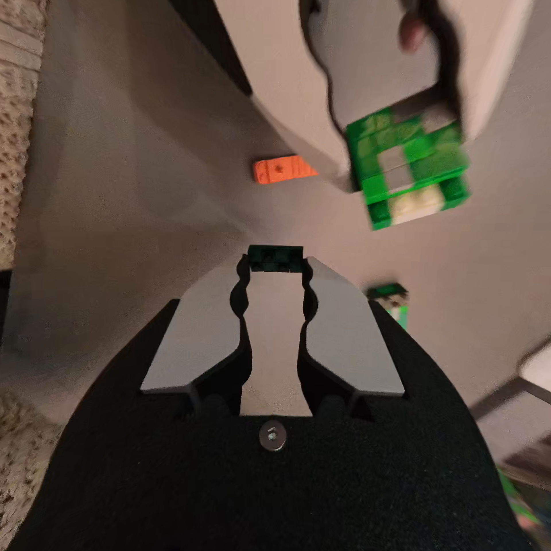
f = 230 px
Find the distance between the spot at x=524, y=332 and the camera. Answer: It's roughly 27.7cm from the lens.
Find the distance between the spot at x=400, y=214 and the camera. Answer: It's roughly 8.6cm from the lens.
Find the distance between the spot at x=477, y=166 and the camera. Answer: It's roughly 18.6cm from the lens.
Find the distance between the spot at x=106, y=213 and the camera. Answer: It's roughly 18.5cm from the lens.
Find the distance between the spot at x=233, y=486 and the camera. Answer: It's roughly 4.2cm from the lens.
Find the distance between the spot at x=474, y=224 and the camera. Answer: It's roughly 21.0cm from the lens.
